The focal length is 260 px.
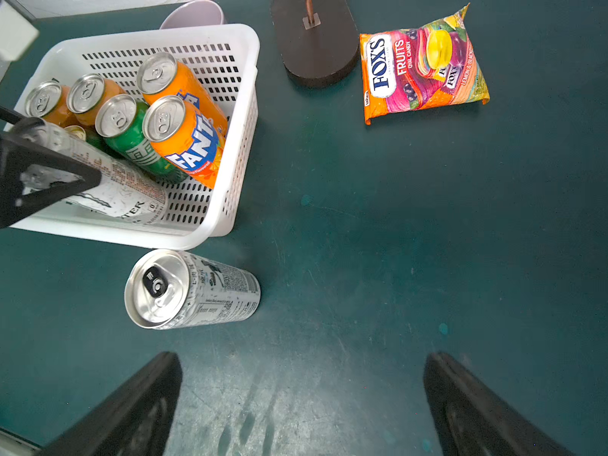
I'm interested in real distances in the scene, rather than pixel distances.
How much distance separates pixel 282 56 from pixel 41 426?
0.594 meters

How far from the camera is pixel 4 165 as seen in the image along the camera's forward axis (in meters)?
0.175

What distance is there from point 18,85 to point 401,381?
918 mm

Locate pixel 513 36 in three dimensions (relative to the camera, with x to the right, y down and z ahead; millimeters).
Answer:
(296, -254, 366)

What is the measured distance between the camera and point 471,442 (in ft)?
0.226

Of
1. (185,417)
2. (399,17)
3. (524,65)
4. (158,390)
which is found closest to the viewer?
(158,390)

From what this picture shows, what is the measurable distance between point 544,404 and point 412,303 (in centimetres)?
13.7

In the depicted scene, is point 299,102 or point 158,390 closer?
point 158,390

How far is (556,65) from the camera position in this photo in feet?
1.125

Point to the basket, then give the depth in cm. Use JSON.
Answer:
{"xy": [178, 33], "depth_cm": 33.1}

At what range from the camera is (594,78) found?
32.9 centimetres

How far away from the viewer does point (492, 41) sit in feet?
1.212

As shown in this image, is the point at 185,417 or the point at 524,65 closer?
the point at 185,417

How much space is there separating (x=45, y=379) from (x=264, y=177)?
40.0 centimetres

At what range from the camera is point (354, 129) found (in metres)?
0.368

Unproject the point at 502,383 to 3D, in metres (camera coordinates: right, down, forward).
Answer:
(0.196, 0.143, 0.261)

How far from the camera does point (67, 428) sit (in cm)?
32.2

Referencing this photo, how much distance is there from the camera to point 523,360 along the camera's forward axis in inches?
10.34
